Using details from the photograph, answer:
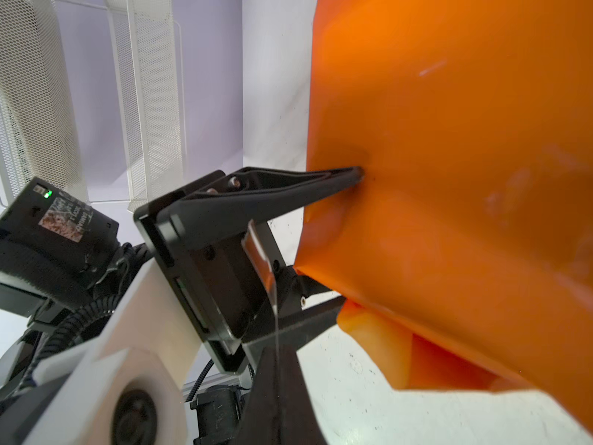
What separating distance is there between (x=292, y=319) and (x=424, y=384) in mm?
58

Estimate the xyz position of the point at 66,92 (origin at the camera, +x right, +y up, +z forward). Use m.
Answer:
(-0.379, 0.198, 0.374)

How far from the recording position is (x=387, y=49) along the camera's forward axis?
0.09 meters

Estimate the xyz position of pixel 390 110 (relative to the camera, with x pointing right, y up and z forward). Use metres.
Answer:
(0.033, 0.037, 0.092)

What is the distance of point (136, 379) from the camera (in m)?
0.07

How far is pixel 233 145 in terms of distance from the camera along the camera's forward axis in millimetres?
573

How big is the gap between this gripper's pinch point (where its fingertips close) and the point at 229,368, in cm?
5.8

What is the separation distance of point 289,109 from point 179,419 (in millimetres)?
321

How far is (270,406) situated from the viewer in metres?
0.07

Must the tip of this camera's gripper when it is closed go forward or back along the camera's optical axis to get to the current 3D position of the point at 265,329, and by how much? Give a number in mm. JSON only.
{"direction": "forward", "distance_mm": 26}

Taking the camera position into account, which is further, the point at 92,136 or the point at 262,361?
the point at 92,136

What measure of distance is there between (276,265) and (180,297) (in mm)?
65

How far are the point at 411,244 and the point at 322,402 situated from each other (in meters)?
0.31

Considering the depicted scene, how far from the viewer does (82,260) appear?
138 mm

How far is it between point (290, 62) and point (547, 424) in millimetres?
358

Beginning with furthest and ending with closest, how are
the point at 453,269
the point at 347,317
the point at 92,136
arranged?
the point at 92,136, the point at 347,317, the point at 453,269

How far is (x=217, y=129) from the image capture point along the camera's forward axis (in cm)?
54.8

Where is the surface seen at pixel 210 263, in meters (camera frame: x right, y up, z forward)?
(-0.043, -0.019, 0.120)

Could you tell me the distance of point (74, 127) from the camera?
39.9 centimetres

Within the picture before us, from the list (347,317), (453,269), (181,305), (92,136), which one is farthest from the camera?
(92,136)

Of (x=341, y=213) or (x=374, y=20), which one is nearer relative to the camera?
(x=374, y=20)

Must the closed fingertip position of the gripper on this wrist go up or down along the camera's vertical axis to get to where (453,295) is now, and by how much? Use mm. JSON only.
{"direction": "up", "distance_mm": 30}

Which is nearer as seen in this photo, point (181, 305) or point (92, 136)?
point (181, 305)

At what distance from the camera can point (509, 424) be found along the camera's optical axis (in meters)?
0.14

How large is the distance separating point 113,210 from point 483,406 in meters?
0.61

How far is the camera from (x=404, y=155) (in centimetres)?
9.0

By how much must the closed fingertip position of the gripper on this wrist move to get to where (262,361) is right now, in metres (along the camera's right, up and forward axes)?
(-0.004, 0.005, -0.012)
